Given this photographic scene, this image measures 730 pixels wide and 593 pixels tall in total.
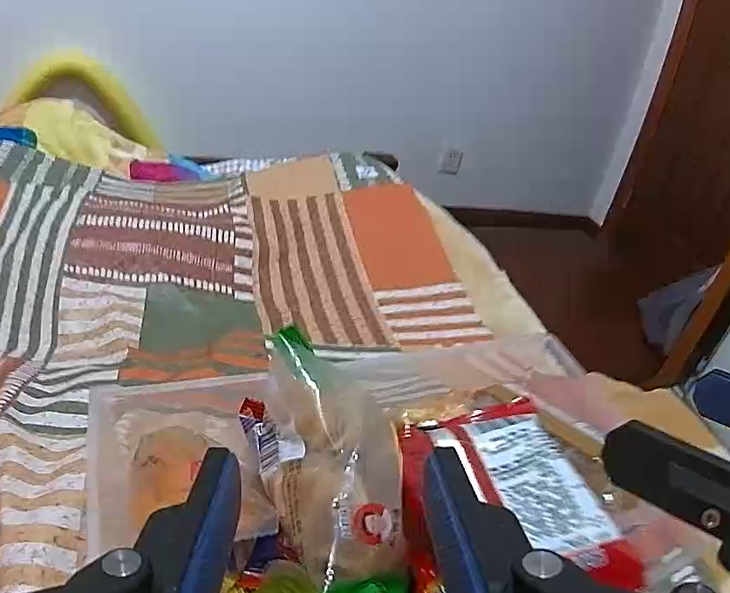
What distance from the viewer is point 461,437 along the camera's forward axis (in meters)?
0.224

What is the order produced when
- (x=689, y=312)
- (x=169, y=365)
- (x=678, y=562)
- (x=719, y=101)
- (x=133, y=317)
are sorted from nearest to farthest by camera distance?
(x=678, y=562), (x=169, y=365), (x=133, y=317), (x=689, y=312), (x=719, y=101)

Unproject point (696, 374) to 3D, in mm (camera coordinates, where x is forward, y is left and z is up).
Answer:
(1228, -890, -194)

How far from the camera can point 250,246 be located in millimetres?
576

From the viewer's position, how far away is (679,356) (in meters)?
1.219

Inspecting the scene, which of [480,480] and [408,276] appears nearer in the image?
[480,480]

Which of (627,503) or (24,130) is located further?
(24,130)

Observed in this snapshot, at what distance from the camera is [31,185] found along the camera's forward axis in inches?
21.31

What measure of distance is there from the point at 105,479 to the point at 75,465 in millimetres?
98

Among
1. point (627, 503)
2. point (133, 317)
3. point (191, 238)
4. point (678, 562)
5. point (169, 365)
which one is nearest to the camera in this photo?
point (627, 503)

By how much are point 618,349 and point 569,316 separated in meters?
0.197

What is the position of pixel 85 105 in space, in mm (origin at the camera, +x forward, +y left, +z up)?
(1245, 746, 530)

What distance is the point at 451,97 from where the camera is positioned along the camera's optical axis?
5.561ft

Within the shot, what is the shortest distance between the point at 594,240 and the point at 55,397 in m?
2.320

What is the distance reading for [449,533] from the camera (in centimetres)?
9.2

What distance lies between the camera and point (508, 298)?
586mm

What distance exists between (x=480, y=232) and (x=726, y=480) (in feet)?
6.472

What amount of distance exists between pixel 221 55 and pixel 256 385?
1347mm

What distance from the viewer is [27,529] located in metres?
0.213

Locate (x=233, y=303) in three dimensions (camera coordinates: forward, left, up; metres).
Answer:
(0.507, 0.127, -0.007)

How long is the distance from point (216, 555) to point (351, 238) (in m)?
0.548

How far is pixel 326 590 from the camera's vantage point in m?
0.159
